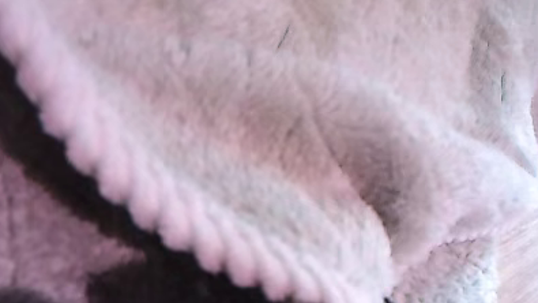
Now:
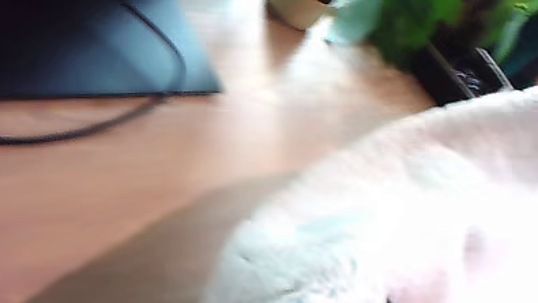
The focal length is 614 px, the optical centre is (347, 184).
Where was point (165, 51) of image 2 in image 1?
out of view
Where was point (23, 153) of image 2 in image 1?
out of view
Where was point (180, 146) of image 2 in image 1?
out of view
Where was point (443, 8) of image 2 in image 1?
out of view
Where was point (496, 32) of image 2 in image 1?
out of view
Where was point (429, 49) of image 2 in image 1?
out of view
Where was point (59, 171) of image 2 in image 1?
out of view
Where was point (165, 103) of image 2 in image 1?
out of view
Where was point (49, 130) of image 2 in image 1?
out of view
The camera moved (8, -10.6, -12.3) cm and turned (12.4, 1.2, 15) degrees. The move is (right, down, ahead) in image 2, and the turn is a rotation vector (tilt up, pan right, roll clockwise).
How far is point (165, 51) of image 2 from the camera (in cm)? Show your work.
Same point in image 1: out of view, so can't triangulate
Depth: about 47.1 cm
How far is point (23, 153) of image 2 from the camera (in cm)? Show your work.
Same point in image 1: out of view, so can't triangulate
Depth: about 35.3 cm
